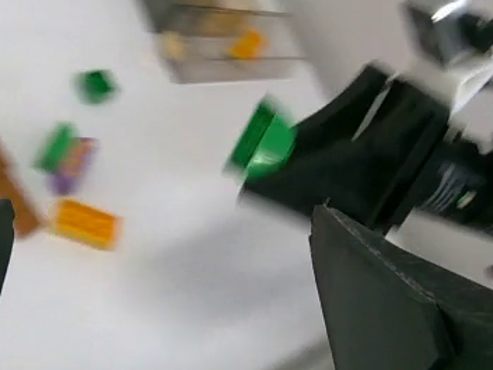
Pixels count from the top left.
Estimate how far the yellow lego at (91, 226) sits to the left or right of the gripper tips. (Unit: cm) About 8.4 cm to the left.
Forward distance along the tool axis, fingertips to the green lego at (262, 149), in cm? 14.4 cm more.
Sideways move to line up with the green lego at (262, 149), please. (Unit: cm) Best guess: 5.7 cm to the right.
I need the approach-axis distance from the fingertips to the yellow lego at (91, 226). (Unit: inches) Roughly 8.2 in.
